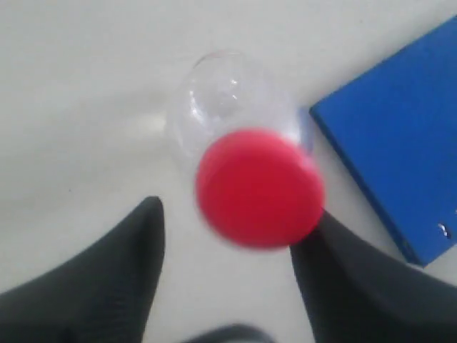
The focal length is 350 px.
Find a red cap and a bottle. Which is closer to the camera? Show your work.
Red cap: at (259, 185), depth ≈ 9.3 cm
Bottle: at (255, 124), depth ≈ 33.1 cm
Compare the depths: 9.3 < 33.1
Closer: red cap
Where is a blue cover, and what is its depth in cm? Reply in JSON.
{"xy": [389, 123], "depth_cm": 31.5}
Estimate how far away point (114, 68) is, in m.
0.337
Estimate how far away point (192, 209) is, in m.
0.310
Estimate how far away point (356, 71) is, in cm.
34.8
